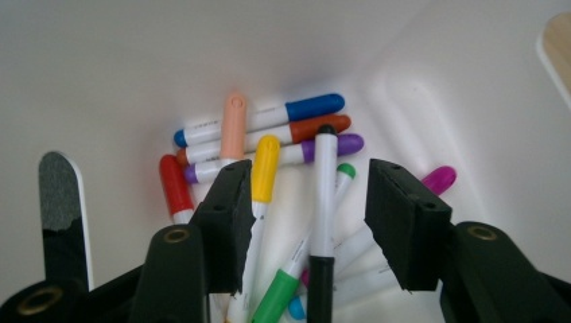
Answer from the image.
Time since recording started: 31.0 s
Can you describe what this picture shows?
A black two-fingered gripper reaches into a white container holding a loose pile of markers in many colours.

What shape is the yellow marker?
It is a long, thin cylinder with a rounded end.

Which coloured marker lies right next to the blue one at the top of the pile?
The reddish-brown marker lies right next to it.

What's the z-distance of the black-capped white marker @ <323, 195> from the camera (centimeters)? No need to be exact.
20

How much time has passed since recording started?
31.0 s have passed since recording started.

